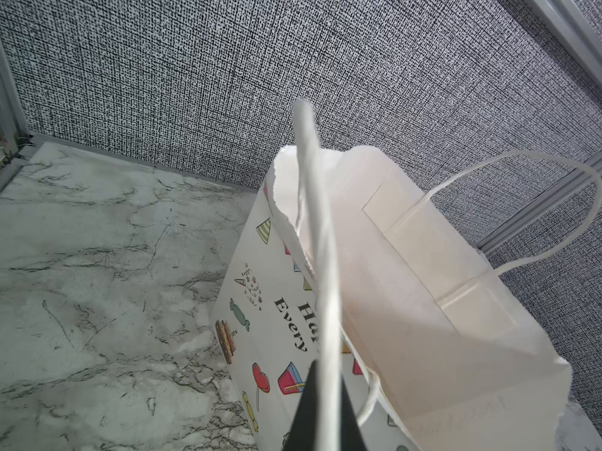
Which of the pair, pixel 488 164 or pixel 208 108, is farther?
pixel 488 164

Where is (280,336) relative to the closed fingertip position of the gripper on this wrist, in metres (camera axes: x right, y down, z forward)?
(-0.019, 0.020, 0.079)

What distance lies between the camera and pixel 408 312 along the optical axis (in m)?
0.227

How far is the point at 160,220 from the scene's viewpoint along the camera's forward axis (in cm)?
39.4

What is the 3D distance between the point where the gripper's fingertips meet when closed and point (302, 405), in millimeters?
25

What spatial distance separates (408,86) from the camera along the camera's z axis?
0.445 metres

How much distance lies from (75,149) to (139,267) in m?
0.213

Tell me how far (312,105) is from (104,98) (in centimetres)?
33.2

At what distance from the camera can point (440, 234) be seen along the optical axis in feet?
0.670

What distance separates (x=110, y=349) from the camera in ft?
0.916

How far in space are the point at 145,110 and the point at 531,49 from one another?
0.669 m

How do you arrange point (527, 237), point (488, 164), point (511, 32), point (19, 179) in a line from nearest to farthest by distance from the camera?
point (19, 179)
point (511, 32)
point (488, 164)
point (527, 237)

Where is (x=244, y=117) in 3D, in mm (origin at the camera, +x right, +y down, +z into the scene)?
(-98, -179, 454)

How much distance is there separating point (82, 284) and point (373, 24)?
507 millimetres

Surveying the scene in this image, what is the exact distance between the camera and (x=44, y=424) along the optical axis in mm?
232

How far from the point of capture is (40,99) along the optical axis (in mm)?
406

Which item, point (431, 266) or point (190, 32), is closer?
point (431, 266)

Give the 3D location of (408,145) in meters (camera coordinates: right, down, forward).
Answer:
(0.233, -0.162, 0.532)

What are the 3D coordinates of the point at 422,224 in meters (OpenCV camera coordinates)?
(0.106, -0.001, 0.212)

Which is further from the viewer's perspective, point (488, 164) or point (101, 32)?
point (488, 164)

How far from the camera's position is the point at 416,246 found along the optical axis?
0.217m

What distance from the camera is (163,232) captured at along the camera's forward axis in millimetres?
384

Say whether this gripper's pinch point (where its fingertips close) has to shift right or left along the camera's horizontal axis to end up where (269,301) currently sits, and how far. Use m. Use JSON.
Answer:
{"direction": "left", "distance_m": 0.027}

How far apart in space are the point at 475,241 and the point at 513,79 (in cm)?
49.4

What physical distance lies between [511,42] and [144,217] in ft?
2.135

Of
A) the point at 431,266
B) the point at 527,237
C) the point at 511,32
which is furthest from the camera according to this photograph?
the point at 527,237

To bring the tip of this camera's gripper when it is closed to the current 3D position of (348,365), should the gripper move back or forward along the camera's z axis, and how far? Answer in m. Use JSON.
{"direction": "forward", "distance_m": 0.022}
